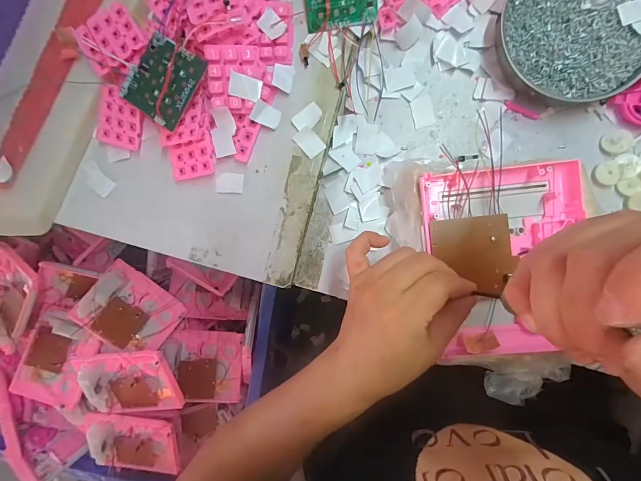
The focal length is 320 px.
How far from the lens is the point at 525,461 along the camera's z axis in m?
0.215

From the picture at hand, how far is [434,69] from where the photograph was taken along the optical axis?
32.5 cm

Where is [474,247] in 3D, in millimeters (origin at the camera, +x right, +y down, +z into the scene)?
(137, 6, 290)

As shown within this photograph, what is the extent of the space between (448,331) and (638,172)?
0.254 metres

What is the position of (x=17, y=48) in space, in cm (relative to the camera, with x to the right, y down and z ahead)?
(-32.1, -20.3, 34.4)

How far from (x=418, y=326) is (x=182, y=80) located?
0.986 feet

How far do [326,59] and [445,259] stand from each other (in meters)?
0.225

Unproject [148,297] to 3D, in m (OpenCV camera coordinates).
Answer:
(-0.329, 0.108, 0.620)

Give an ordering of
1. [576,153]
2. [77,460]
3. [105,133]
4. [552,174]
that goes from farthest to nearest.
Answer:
[77,460] → [105,133] → [576,153] → [552,174]

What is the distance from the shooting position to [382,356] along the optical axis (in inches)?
8.80

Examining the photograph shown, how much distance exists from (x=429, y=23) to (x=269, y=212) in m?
0.247

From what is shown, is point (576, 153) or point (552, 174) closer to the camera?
point (552, 174)

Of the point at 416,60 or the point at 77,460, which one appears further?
the point at 77,460

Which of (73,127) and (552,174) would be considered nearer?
(552,174)

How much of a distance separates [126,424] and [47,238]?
1.413 feet

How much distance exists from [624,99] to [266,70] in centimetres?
33.9

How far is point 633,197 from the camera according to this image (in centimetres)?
30.6

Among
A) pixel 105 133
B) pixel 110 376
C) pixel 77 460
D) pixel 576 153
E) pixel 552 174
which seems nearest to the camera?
pixel 552 174

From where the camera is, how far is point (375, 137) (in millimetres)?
333

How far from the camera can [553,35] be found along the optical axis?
304 mm

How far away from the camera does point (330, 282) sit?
0.341 m

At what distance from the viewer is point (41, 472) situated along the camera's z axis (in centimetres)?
63.1

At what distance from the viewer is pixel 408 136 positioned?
0.330m
